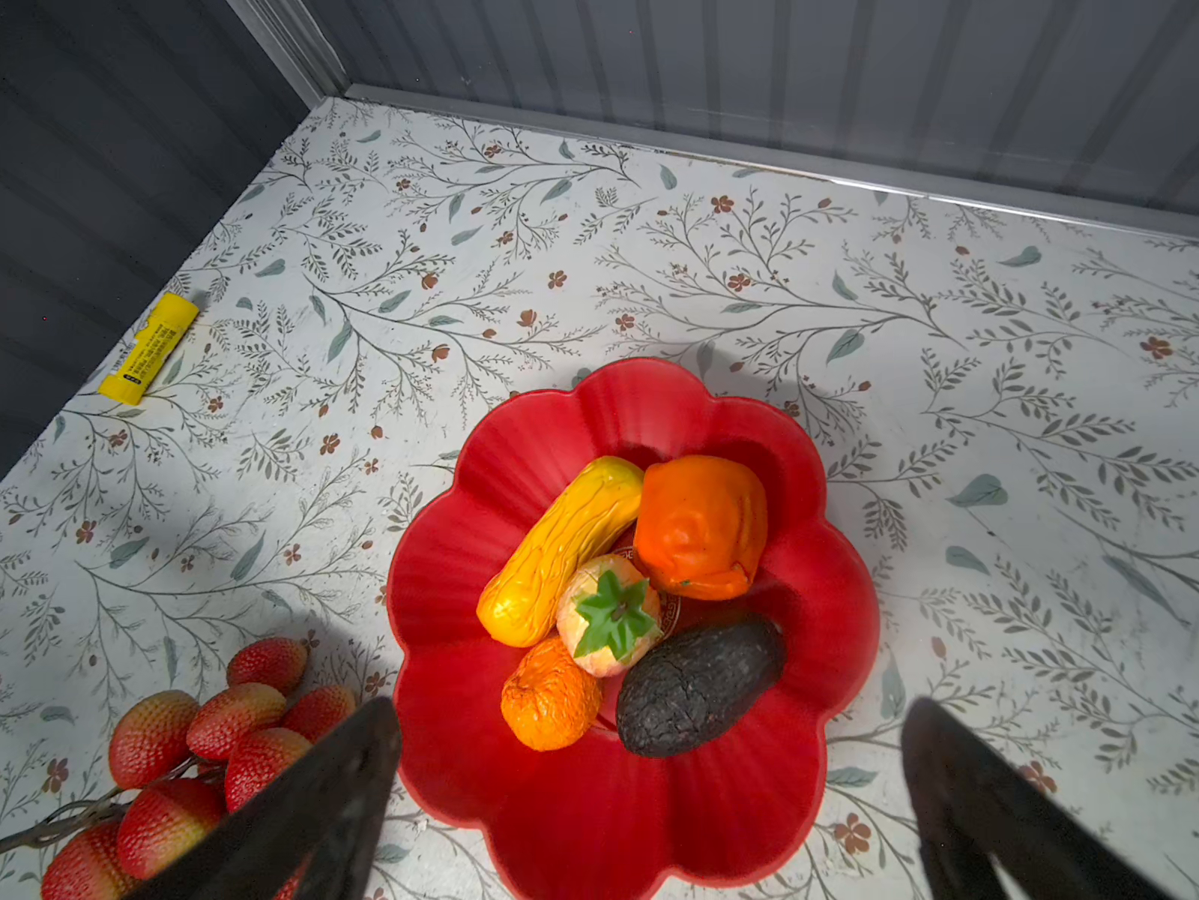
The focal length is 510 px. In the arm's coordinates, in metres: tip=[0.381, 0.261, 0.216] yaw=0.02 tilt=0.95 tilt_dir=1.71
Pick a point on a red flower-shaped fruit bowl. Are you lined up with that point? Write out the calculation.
Red flower-shaped fruit bowl: pixel (660, 818)
Where the gripper would land if lowered vertically: (704, 717)
Gap right in the image ~ -0.025 m
Gap up in the image ~ -0.040 m
Image right, in the arm's axes = (cos(yaw), sin(yaw)) = (cos(0.02), sin(0.02)) = (1.000, 0.020)
Image up, in the arm's axes = (-sin(yaw), cos(yaw)) = (-0.020, 1.000)
Move = gap right * image right + gap up * image up = -0.025 * (1.000, 0.020) + (-0.040) * (-0.020, 1.000) = (-0.024, -0.041) m
New position = tip + move = (0.381, 0.261) + (-0.024, -0.041) = (0.357, 0.220) m
Length of the move = sqrt((-0.024)**2 + (-0.041)**2) = 0.048 m
Lined up (within 0.02 m)? 0.048 >= 0.02, so no
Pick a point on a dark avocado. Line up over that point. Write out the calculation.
Dark avocado: pixel (699, 685)
Where the gripper would land if lowered vertically: (704, 717)
Gap right in the image ~ -0.002 m
Gap up in the image ~ 0.012 m
Image right, in the arm's axes = (cos(yaw), sin(yaw)) = (cos(0.02), sin(0.02)) = (1.000, 0.020)
Image up, in the arm's axes = (-sin(yaw), cos(yaw)) = (-0.020, 1.000)
Move = gap right * image right + gap up * image up = -0.002 * (1.000, 0.020) + 0.012 * (-0.020, 1.000) = (-0.002, 0.012) m
New position = tip + move = (0.381, 0.261) + (-0.002, 0.012) = (0.379, 0.273) m
Length of the move = sqrt((-0.002)**2 + 0.012**2) = 0.012 m
Lined up before moving (within 0.02 m)? 0.012 < 0.02, so yes
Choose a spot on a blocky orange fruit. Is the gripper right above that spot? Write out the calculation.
Blocky orange fruit: pixel (699, 526)
Where the gripper would land if lowered vertically: (704, 717)
Gap right in the image ~ 0.004 m
Gap up in the image ~ 0.076 m
Image right, in the arm's axes = (cos(yaw), sin(yaw)) = (cos(0.02), sin(0.02)) = (1.000, 0.020)
Image up, in the arm's axes = (-sin(yaw), cos(yaw)) = (-0.020, 1.000)
Move = gap right * image right + gap up * image up = 0.004 * (1.000, 0.020) + 0.076 * (-0.020, 1.000) = (0.002, 0.076) m
New position = tip + move = (0.381, 0.261) + (0.002, 0.076) = (0.383, 0.337) m
Length of the move = sqrt(0.002**2 + 0.076**2) = 0.076 m
Lined up (within 0.02 m)? 0.076 >= 0.02, so no
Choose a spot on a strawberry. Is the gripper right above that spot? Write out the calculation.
Strawberry: pixel (609, 616)
Where the gripper would land if lowered vertically: (704, 717)
Gap right in the image ~ -0.040 m
Gap up in the image ~ 0.039 m
Image right, in the arm's axes = (cos(yaw), sin(yaw)) = (cos(0.02), sin(0.02)) = (1.000, 0.020)
Image up, in the arm's axes = (-sin(yaw), cos(yaw)) = (-0.020, 1.000)
Move = gap right * image right + gap up * image up = -0.040 * (1.000, 0.020) + 0.039 * (-0.020, 1.000) = (-0.041, 0.038) m
New position = tip + move = (0.381, 0.261) + (-0.041, 0.038) = (0.340, 0.299) m
Length of the move = sqrt((-0.041)**2 + 0.038**2) = 0.056 m
Lined up (within 0.02 m)? 0.056 >= 0.02, so no
